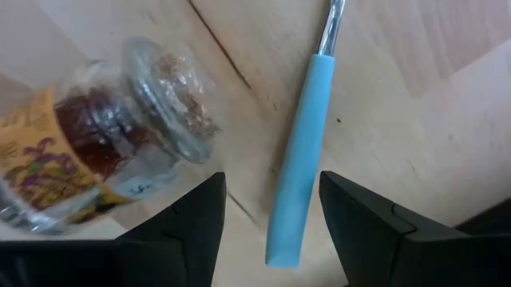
(1) Specify the displacement of the fingertips to the small jar, resolved along the gripper's left-right, up-down and forward-back axes. Report lengths in centimetres.
Solution: left by 5.1, up by 2.7, back by 3.5
(2) vertical offset, wrist-cam image, gripper line to the blue-handled utensil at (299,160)
Report lengths in centimetres.
Solution: up by 1.3
(3) What left-right shift would put the TCP in line with the blue-handled utensil? Report lengths in centimetres.
Solution: right by 0.7
